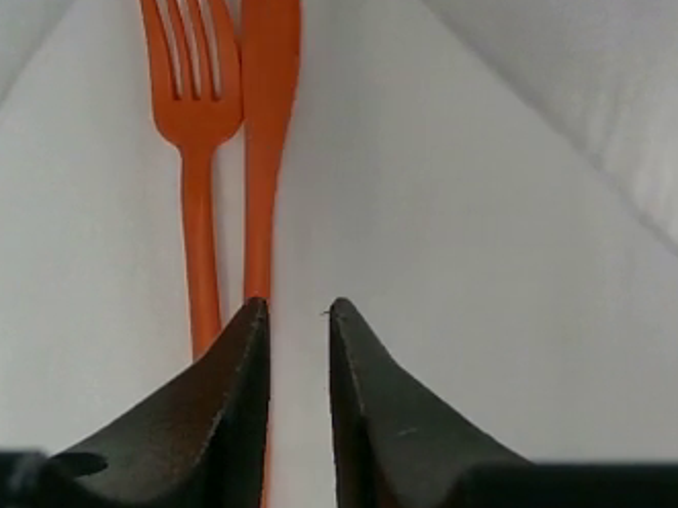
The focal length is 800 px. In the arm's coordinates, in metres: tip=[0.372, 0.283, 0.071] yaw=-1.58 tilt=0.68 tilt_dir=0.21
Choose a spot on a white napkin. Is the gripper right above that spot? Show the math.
White napkin: at (463, 257)
Going straight down, the gripper lands at: (343, 234)
Gap right in the picture ≈ 0.031 m
Gap up in the picture ≈ -0.006 m
Picture right, in the arm's axes = (cos(yaw), sin(yaw)) = (cos(-1.58), sin(-1.58)) = (-0.009, -1.000)
Picture up, in the arm's axes = (-sin(yaw), cos(yaw)) = (1.000, -0.009)
Move = gap right × picture right + gap up × picture up = 0.031 × (-0.009, -1.000) + (-0.006) × (1.000, -0.009) = (-0.006, -0.031) m
New position = tip + move = (0.372, 0.283) + (-0.006, -0.031) = (0.366, 0.252) m
Distance to move = √((-0.006)² + (-0.031)²) = 0.032 m
Lined up (within 0.02 m)? 0.032 ≥ 0.02, so no
